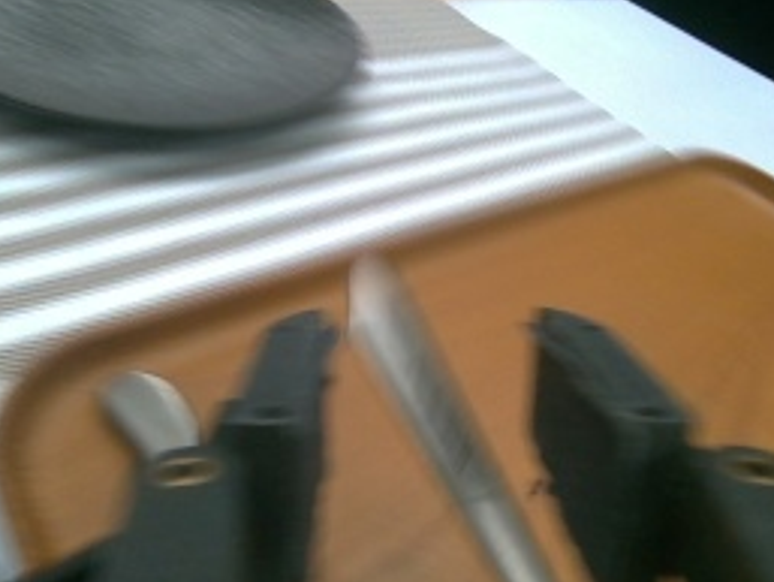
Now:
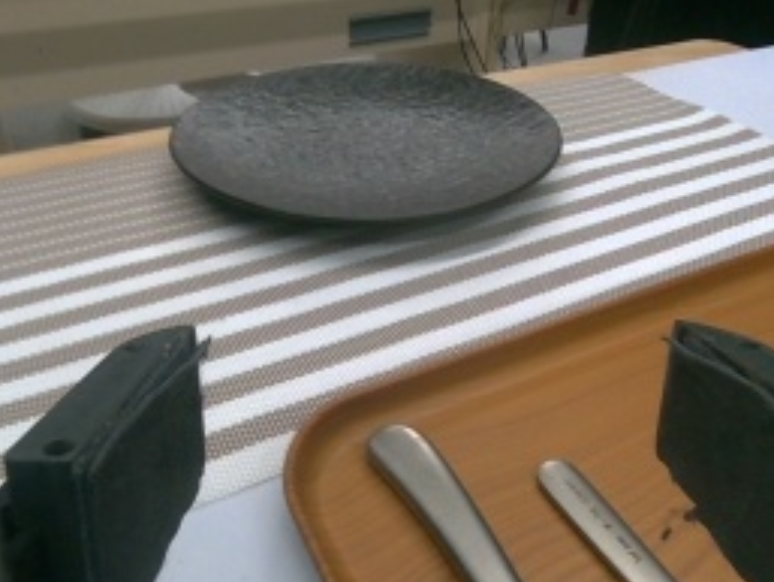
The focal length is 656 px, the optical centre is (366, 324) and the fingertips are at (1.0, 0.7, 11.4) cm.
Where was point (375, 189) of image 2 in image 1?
[145, 86]
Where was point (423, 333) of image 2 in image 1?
[186, 262]
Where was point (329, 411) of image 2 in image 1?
[58, 356]
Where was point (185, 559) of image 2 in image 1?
out of view
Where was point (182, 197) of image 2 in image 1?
out of view
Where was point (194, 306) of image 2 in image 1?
out of view
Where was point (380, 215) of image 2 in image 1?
[148, 118]
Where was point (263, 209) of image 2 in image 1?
out of view
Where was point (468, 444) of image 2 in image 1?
[221, 392]
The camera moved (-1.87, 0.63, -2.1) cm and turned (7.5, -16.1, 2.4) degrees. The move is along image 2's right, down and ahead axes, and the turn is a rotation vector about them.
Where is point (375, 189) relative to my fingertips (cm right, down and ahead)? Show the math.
In image 1: (145, 86)
Lens distortion: small
Without the rotation = (145, 86) rotated by (-7.5, 16.1, -2.4) degrees = (334, 194)
Shift in x = 334 - 375 = -41 px
Pixels from centre = 334 - 366 = -32 px
Depth = (focal length * move right - pixels from centre * move ahead) / shift = (656 * (-1.87) - (-32) * (-2.1)) / (-41) = (-1226.72 - 67.2) / (-41) = -1293.92 / (-41) = 31.6 cm
Right of the camera = (x - centre x) * depth / focal length = (375 - 366) * 31.6 / 656 = 0.4 cm
Down from the camera = (y - centre y) * depth / focal length = (189 - 324) * 31.6 / 656 = -6.5 cm
Offset = (right, down, depth) - fingertips = (0.4, -6.5, 31.6) - (1.0, 0.7, 11.4) = (-0.6, -7.2, 20.2) cm
Is that point where the fingertips would close? no
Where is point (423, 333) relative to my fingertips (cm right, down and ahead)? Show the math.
In image 1: (186, 262)
Lens distortion: small
Without the rotation = (186, 262) rotated by (-7.5, 16.1, -2.4) degrees = (375, 353)
Shift in x = 375 - 423 = -48 px
Pixels from centre = 375 - 366 = 9 px
Depth = (focal length * move right - pixels from centre * move ahead) / shift = (656 * (-1.87) - 9 * (-2.1)) / (-48) = (-1226.72 - (-18.9)) / (-48) = -1207.82 / (-48) = 25.2 cm
Right of the camera = (x - centre x) * depth / focal length = (423 - 366) * 25.2 / 656 = 2.2 cm
Down from the camera = (y - centre y) * depth / focal length = (333 - 324) * 25.2 / 656 = 0.3 cm
Offset = (right, down, depth) - fingertips = (2.2, 0.3, 25.2) - (1.0, 0.7, 11.4) = (1.2, -0.4, 13.8) cm
Is that point where the fingertips would close? no
